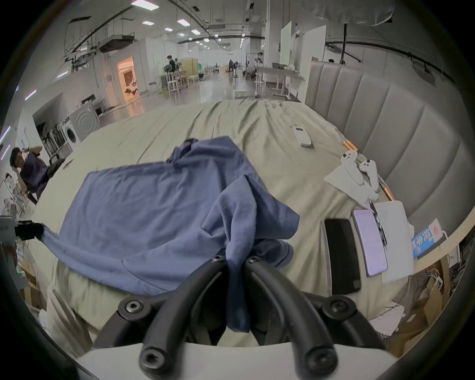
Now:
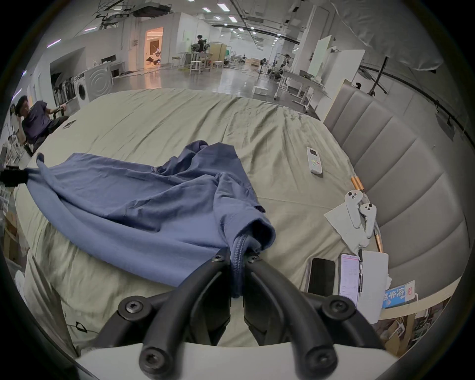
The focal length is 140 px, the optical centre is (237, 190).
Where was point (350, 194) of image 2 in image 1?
[345, 155]
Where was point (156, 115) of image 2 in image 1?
[148, 134]
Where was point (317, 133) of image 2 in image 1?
[300, 113]
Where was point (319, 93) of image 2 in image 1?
[296, 80]
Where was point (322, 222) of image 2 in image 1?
[324, 185]
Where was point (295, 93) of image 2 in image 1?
[273, 87]
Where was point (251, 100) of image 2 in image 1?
[231, 101]
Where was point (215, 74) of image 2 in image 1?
[194, 89]
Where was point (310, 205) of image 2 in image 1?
[307, 173]
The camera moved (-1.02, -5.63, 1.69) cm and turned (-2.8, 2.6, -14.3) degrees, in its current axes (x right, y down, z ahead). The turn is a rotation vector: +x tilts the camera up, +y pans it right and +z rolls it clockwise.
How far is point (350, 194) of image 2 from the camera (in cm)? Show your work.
Same point in image 1: (345, 155)
Lens distortion: too large to triangulate
Estimated depth ≈ 37.0 cm
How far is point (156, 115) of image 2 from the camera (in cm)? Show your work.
Same point in image 1: (148, 134)
Lens distortion: too large to triangulate
Estimated depth ≈ 46.8 cm
